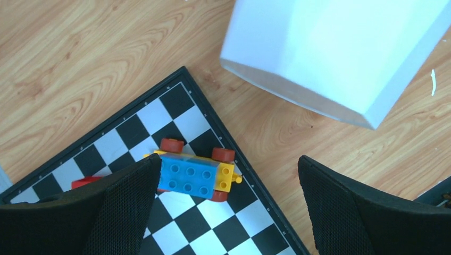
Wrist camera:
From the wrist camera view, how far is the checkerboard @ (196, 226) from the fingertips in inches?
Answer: 7 inches
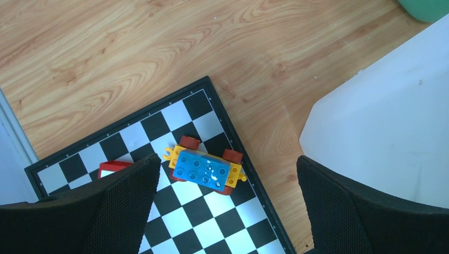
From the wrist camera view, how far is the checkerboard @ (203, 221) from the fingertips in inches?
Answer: 9 inches
